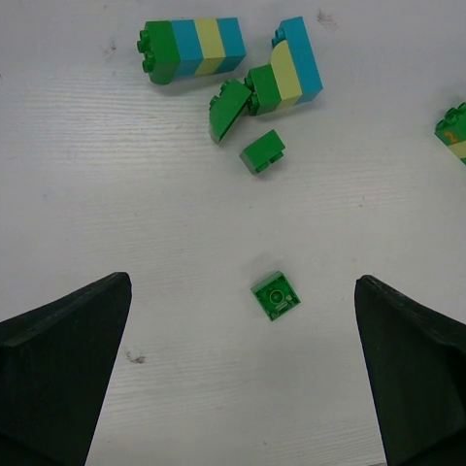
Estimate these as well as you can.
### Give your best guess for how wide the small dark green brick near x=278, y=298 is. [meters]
~0.031 m

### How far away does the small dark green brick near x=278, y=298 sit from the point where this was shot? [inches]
~13.4 in

